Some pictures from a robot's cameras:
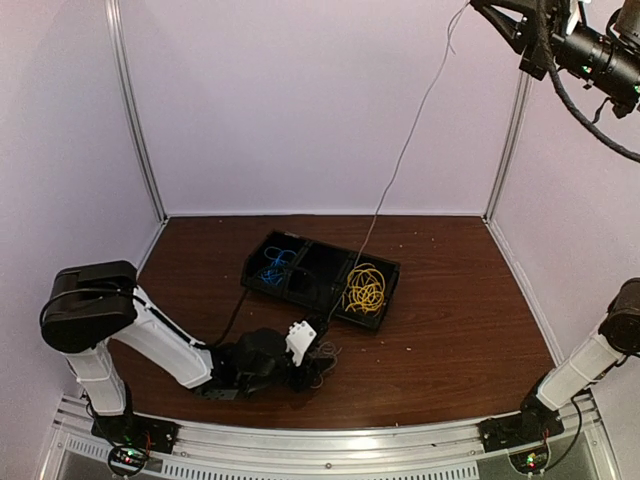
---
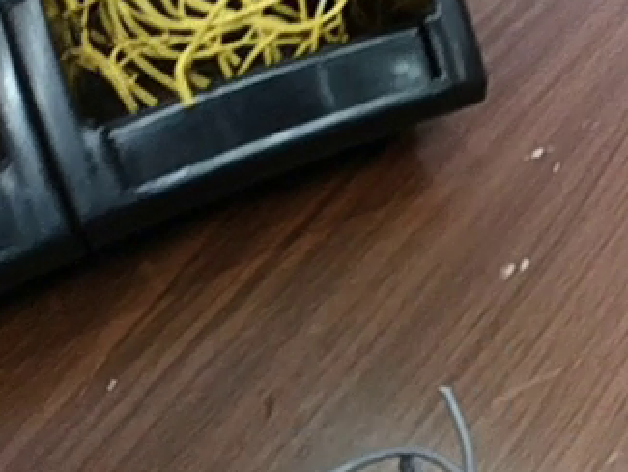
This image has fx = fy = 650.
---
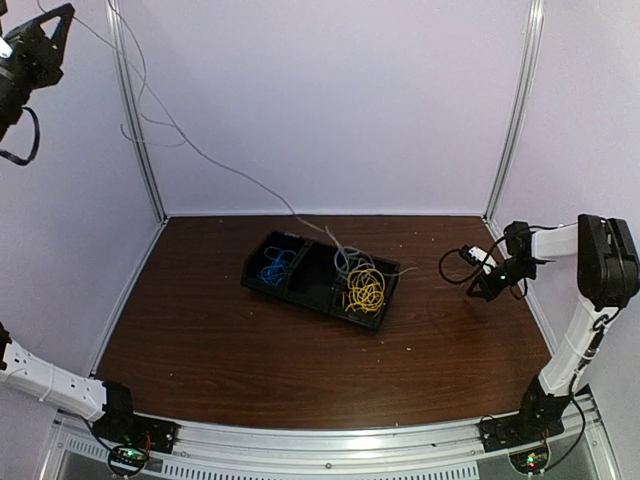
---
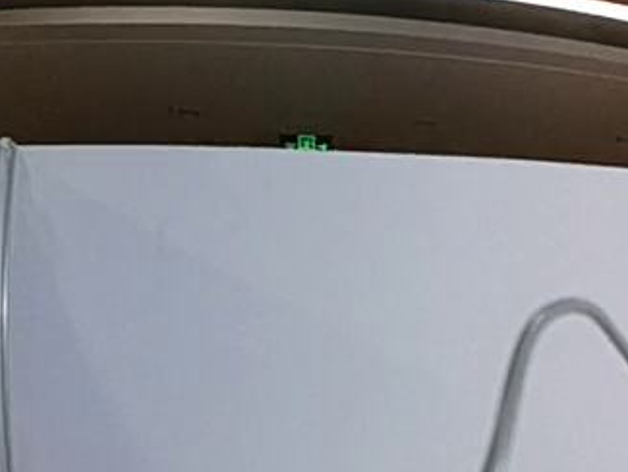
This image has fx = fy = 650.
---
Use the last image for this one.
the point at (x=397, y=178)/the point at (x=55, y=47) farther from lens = point at (x=55, y=47)
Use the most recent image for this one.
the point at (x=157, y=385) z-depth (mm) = 675
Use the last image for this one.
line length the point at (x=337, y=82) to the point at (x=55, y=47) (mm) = 1351
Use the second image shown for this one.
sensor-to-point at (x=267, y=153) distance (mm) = 169
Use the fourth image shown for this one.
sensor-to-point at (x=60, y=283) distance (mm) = 678
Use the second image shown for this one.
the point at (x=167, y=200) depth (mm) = 165
